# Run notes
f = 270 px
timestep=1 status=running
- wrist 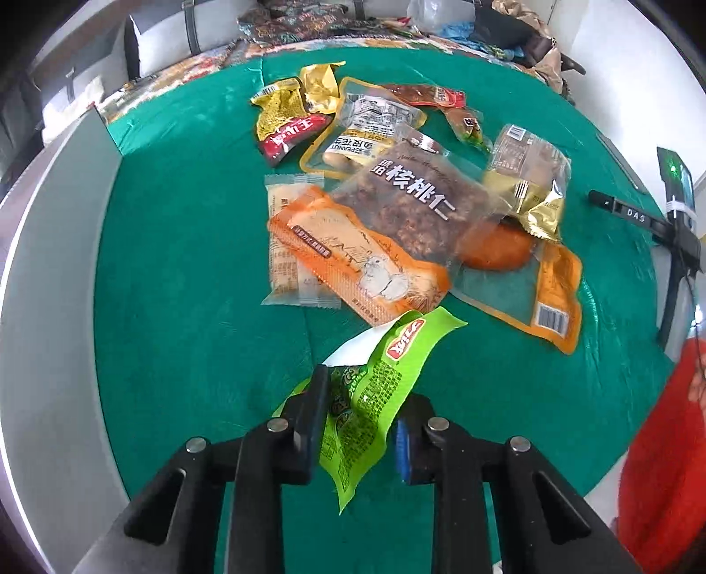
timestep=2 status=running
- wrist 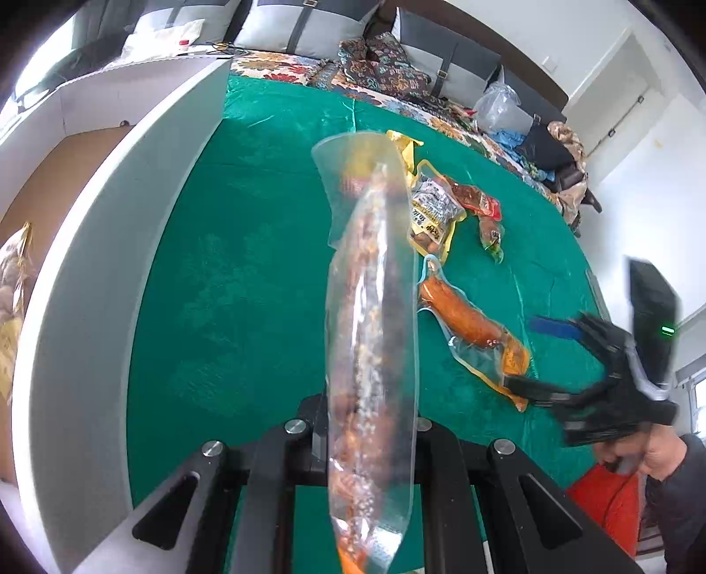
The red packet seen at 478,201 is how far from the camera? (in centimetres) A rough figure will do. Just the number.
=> 37
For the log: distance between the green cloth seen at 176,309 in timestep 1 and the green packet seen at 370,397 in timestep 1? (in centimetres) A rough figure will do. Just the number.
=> 14
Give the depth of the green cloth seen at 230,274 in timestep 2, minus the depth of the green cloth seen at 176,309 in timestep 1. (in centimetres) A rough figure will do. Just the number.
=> 4
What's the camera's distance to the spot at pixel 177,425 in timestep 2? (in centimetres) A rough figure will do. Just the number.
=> 13
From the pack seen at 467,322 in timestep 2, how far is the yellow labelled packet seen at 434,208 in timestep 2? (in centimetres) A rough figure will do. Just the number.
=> 14
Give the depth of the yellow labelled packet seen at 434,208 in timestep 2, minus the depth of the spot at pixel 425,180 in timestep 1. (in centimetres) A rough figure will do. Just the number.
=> 14
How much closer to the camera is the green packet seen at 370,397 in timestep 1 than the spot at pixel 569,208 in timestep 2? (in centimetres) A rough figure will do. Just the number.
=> 94
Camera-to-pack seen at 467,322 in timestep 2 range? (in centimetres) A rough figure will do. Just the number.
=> 24
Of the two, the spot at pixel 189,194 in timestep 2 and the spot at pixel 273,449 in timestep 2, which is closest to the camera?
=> spot at pixel 273,449 in timestep 2
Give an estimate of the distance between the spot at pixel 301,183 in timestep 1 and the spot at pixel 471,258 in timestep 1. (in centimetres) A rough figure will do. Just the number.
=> 13
